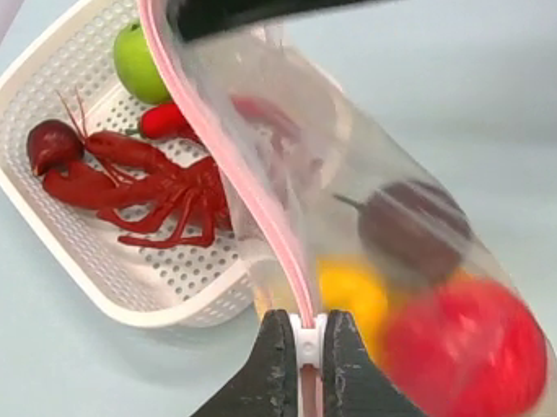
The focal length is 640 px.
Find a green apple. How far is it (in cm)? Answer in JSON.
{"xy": [132, 61], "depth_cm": 57.2}
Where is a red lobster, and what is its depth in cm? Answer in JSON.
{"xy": [191, 191], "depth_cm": 50.5}
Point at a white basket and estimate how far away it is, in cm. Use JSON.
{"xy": [173, 289], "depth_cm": 52.5}
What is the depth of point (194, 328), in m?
0.508
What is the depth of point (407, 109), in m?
0.537
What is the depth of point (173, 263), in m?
0.537
